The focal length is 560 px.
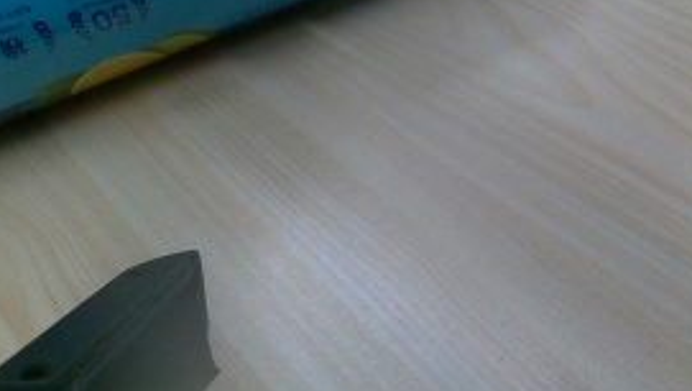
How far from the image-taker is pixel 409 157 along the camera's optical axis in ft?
0.572

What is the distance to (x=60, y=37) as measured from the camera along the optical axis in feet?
0.592

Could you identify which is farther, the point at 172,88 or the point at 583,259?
the point at 172,88

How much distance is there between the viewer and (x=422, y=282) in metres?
0.148

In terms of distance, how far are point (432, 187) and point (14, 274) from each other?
0.123 m

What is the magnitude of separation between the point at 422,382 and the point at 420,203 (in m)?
0.054

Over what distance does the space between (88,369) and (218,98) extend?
0.484 feet

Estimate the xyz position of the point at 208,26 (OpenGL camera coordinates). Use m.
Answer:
(-0.046, 0.057, -0.201)

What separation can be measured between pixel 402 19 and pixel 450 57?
0.028 metres

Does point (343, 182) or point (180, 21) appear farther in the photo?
point (180, 21)

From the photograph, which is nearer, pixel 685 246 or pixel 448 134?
pixel 685 246

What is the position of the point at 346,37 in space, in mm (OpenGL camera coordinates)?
(1, 58, -212)

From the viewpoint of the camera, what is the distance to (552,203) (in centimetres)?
15.7

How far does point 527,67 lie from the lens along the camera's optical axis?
19.1 cm

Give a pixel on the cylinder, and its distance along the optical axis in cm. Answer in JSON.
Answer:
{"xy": [60, 19], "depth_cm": 17.8}

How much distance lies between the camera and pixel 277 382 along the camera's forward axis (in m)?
0.138

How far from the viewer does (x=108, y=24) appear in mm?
184

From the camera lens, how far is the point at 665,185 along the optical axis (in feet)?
0.509
